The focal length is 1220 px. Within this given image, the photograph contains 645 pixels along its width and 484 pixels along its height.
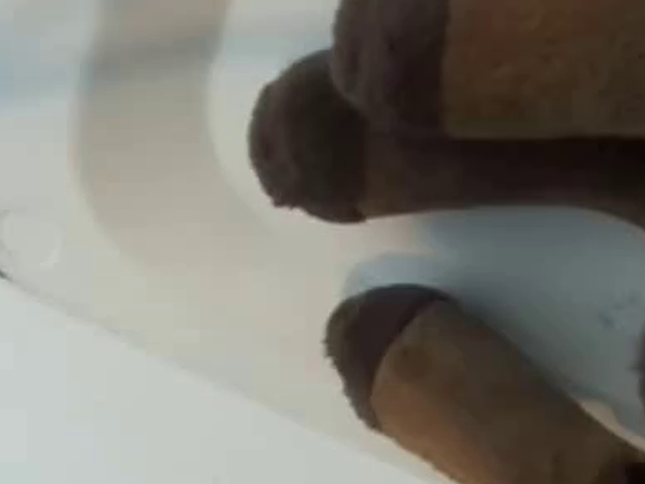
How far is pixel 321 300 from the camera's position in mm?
256

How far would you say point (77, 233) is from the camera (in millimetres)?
260

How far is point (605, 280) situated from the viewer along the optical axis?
8.97 inches

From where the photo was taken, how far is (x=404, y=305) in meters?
0.232

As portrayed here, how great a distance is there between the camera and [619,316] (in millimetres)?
230

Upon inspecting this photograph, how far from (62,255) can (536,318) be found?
0.321 ft

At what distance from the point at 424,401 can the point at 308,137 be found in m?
0.051

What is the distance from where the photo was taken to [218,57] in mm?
235

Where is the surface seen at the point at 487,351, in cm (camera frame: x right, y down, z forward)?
(3.0, 2.0, 22.1)

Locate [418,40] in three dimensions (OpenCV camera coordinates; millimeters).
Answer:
(13, -26, 163)

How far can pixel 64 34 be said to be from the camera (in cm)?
23.5

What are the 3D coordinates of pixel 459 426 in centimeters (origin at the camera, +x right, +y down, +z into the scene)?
(2.4, 3.2, 21.2)

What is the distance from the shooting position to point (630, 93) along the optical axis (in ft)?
0.517

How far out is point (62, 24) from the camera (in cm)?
23.4
